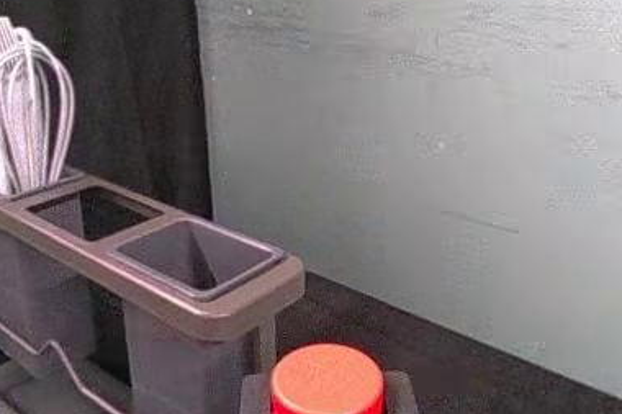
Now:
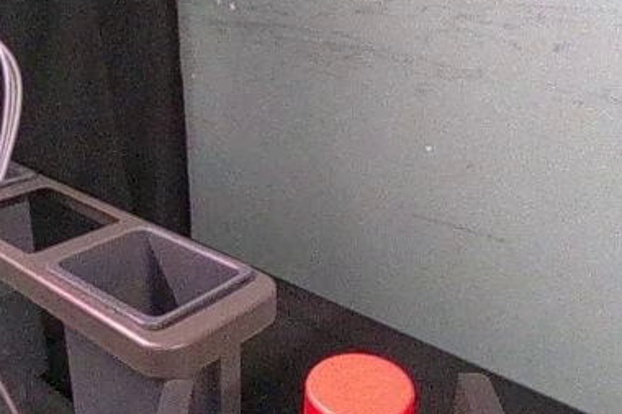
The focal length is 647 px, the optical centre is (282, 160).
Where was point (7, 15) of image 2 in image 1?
[37, 24]
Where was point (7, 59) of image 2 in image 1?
[62, 73]
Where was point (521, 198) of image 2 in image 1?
[530, 190]
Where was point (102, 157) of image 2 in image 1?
[127, 158]
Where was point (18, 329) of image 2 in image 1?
[72, 312]
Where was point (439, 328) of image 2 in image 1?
[454, 315]
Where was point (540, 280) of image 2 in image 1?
[550, 268]
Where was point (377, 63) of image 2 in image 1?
[389, 63]
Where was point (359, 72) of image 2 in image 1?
[372, 72]
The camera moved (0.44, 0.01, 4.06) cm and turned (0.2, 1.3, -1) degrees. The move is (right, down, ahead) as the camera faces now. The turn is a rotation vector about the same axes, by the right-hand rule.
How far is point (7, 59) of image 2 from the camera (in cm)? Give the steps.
Match in image 1: (62, 73)
Lens distortion: small
Without the rotation = (62, 73) rotated by (-0.2, -1.3, 1) degrees = (47, 71)
Parallax in x = 47 − 7 = 40 px
Pixels from centre = 47 − 282 = -235 px
Depth = (focal length × move right − pixels from centre × move ahead) / parallax = (647 × 0.44 − (-235) × 4.06) / 40 = (284.68 − (-954.1)) / 40 = 1238.78 / 40 = 31.0 cm
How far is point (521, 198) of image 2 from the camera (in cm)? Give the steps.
Match in image 1: (530, 190)
Lens distortion: small
Without the rotation = (530, 190) rotated by (-0.2, -1.3, 1) degrees = (513, 196)
Parallax in x = 513 − 521 = -8 px, too small to triangulate
Depth by eye ≈ 71.7 cm
